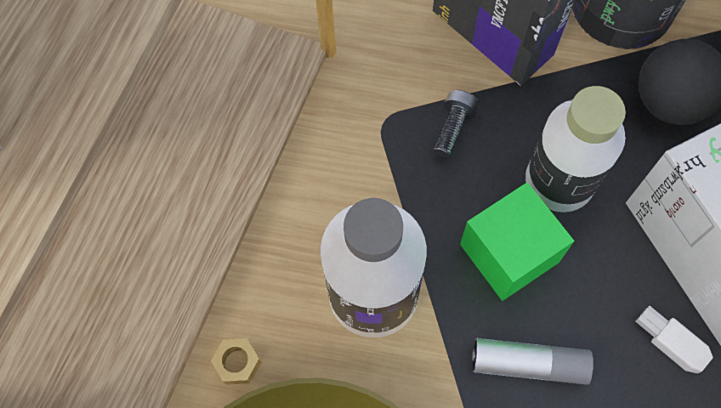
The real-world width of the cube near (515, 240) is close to 2.4 inches.
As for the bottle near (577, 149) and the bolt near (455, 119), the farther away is the bolt.
